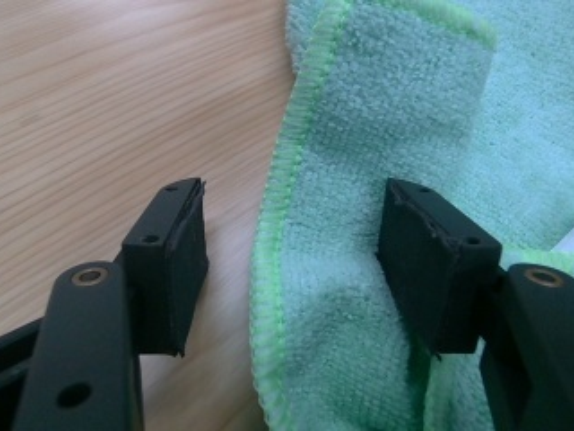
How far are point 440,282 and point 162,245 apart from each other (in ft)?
0.174

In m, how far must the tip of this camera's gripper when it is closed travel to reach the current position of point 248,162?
0.031

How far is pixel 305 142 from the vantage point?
10.3cm

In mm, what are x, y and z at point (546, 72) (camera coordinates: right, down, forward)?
(94, -52, 146)

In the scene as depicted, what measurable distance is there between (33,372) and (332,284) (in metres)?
0.063

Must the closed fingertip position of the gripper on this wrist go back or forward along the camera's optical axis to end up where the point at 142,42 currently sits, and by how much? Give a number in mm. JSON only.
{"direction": "forward", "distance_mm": 26}

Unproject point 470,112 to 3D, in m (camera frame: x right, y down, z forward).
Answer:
(0.051, -0.029, 0.111)

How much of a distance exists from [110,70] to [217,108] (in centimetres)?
4.1

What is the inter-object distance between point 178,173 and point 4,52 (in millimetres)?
81

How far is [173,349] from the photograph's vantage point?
7.5 centimetres

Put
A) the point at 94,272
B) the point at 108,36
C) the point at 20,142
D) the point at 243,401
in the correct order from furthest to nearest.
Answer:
the point at 108,36 > the point at 20,142 > the point at 243,401 > the point at 94,272

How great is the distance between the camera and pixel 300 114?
0.333 feet

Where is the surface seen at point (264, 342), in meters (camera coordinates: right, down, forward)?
(-0.005, 0.028, 0.085)

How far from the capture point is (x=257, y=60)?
14.1cm

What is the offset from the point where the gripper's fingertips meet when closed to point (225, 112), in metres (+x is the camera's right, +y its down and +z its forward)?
(-0.025, -0.042, 0.016)

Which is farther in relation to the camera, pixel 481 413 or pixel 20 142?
pixel 20 142

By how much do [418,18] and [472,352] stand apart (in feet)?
0.267

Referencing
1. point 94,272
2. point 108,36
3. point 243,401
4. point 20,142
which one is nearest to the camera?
point 94,272

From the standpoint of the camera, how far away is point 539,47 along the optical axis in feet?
0.496

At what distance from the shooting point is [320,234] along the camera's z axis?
102mm

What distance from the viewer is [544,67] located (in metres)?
0.147

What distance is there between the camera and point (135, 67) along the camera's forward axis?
0.442ft

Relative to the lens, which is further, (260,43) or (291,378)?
(260,43)

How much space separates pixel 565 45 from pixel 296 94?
0.120 metres

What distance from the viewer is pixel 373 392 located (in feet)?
0.284

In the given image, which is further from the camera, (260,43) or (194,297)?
(260,43)

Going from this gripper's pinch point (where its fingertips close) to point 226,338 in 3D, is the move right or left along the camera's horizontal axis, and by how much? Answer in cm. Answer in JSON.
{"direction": "left", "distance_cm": 2.0}
